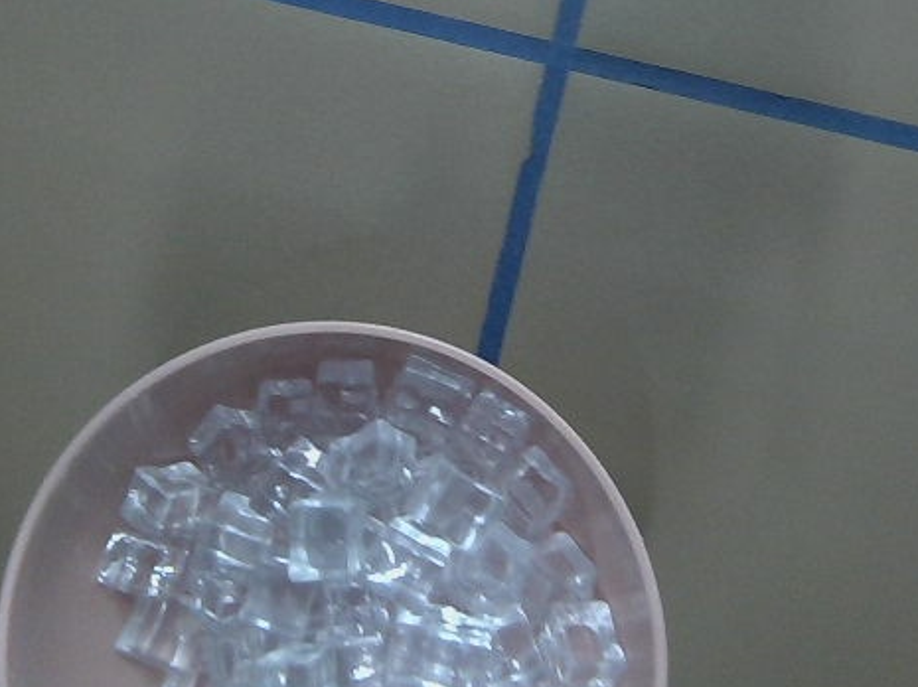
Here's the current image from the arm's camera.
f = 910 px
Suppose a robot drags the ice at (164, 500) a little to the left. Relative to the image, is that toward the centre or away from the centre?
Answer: Away from the centre
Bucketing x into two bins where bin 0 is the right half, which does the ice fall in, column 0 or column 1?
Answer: Column 1
